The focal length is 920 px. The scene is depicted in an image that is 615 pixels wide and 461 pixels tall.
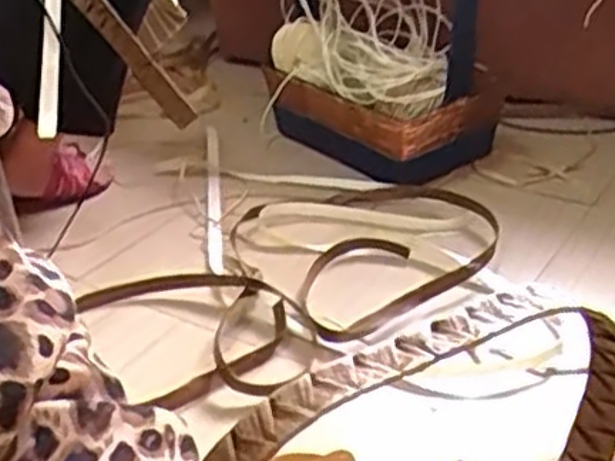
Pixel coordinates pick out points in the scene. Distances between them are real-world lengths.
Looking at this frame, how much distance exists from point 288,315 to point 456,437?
291mm

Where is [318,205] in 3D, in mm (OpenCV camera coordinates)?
(18, -43, 1594)

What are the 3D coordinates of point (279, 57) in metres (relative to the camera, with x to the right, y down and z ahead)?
(-0.054, -0.339, 1.786)

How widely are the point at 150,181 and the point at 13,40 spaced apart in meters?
0.484

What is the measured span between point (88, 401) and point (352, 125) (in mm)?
1417

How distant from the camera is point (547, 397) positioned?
3.749ft

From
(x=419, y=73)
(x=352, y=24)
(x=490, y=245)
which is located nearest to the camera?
(x=490, y=245)

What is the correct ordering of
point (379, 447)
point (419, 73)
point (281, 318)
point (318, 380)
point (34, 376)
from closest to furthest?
point (34, 376) < point (318, 380) < point (379, 447) < point (281, 318) < point (419, 73)

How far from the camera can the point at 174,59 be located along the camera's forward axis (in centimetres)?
224.9

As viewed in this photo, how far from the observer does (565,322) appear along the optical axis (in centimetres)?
125.4

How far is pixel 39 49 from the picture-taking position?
1.227 metres

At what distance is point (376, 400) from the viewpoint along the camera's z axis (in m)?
1.167

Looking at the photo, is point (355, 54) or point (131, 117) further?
point (131, 117)

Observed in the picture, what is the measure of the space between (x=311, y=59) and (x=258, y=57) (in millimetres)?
218

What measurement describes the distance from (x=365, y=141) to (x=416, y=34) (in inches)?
11.90

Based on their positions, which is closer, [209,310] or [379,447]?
[379,447]

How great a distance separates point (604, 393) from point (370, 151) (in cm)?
101.4

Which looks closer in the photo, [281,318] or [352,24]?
[281,318]

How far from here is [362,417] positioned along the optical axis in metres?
1.172

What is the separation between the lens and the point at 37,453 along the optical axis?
0.824 ft

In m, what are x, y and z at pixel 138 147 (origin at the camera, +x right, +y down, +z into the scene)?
(-0.351, -0.173, 1.899)

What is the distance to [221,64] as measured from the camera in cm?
217.4

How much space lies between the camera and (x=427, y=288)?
1322 mm
